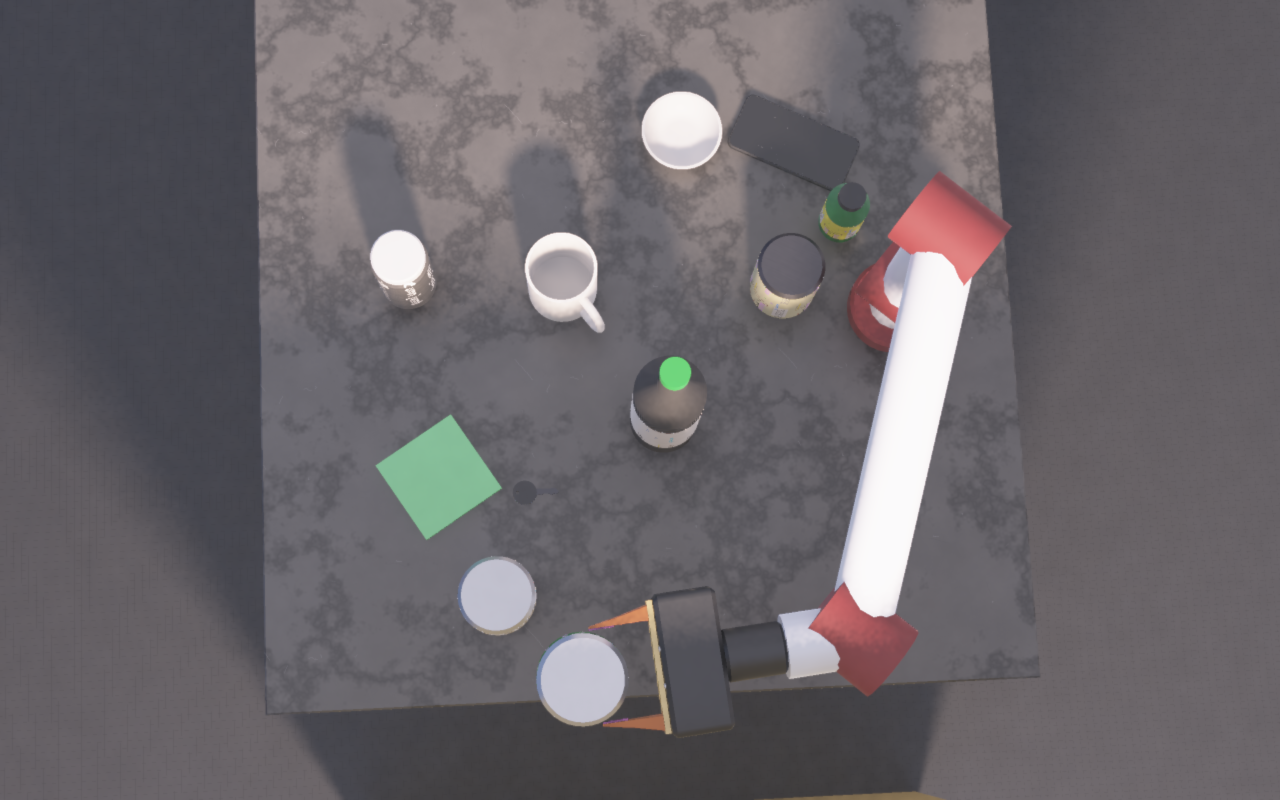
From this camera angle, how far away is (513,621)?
202.8 cm

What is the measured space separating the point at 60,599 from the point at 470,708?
677 millimetres

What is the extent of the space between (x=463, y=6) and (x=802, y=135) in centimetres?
42.2

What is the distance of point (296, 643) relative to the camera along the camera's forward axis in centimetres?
205.2

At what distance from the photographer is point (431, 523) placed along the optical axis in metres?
2.071

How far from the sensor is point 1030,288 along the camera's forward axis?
310.4 centimetres

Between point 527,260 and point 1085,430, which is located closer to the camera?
point 527,260

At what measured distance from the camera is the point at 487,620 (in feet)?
6.651

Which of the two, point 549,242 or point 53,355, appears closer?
point 549,242

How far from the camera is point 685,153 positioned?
84.64 inches

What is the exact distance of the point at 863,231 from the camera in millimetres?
2145

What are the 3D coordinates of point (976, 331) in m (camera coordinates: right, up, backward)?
(0.384, 0.078, -2.129)

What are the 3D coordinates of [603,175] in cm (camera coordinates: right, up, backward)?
(-4.2, 25.8, -214.7)

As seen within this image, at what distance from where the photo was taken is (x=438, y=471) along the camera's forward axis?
2081 millimetres

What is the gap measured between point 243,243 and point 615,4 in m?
1.115

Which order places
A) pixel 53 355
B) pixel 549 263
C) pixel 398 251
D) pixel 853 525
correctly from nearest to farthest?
pixel 853 525, pixel 398 251, pixel 549 263, pixel 53 355

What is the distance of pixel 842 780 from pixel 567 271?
3.931 feet
